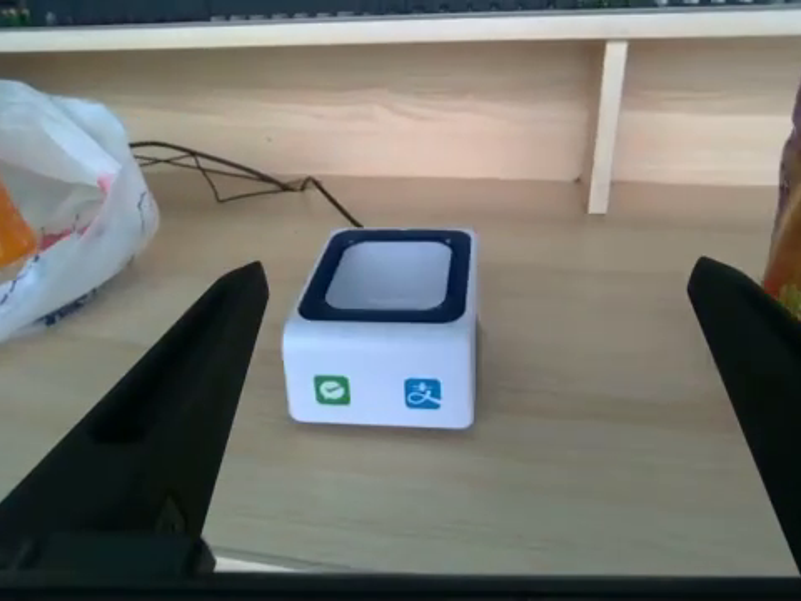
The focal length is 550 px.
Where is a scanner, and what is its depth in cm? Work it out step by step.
Pixel: (382, 331)
Opposite edges: (284, 326), (476, 330)
Size in the image = √((476 − 284)² + (330 − 326)²) = 192 px
Real size ≈ 9.5 cm
Depth = focal length × real size ÷ size in the image = 550 × 9.5 ÷ 192 = 27.2 cm
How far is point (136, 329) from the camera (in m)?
0.393
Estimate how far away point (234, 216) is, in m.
0.570
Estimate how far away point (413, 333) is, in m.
0.264
